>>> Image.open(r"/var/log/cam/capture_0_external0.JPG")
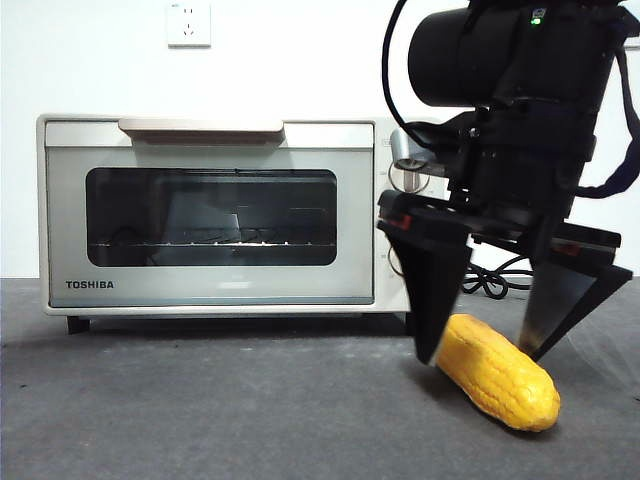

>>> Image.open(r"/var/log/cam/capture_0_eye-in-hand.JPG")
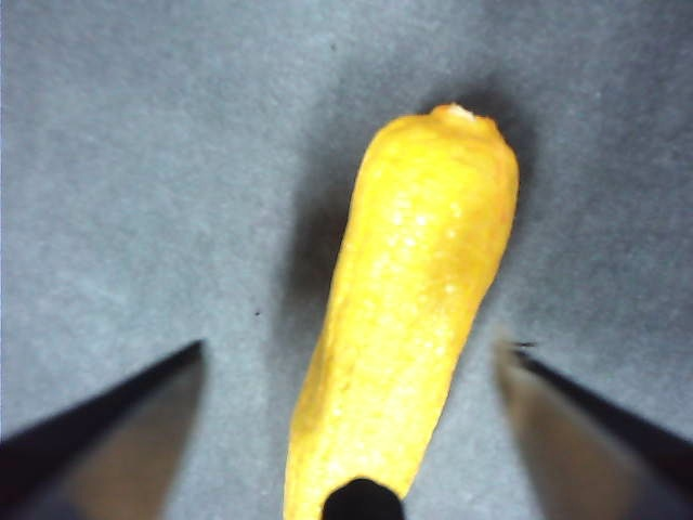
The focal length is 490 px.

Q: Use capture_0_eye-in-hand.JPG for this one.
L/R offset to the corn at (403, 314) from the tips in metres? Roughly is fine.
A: right by 0.01
